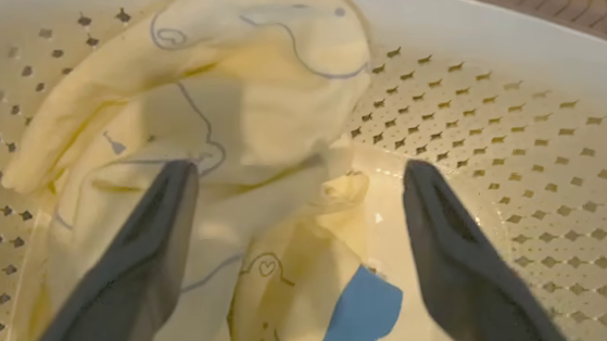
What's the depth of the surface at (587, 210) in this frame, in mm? about 214 millimeters
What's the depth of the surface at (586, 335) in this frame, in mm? about 215 millimeters
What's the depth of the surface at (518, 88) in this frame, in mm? about 202 millimeters
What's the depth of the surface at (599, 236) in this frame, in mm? about 210 millimeters
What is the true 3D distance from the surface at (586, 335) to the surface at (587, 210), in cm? about 4.9 centimeters
